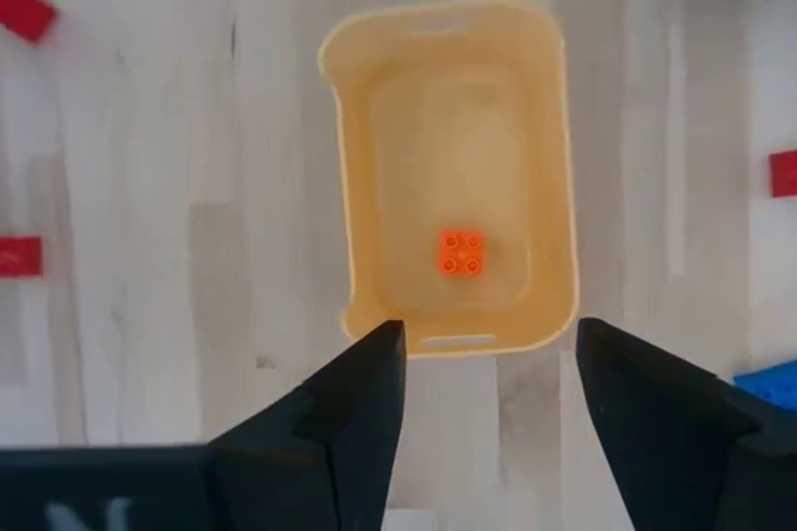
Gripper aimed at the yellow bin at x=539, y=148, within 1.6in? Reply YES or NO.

NO

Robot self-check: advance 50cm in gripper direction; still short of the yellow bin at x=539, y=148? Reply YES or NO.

NO

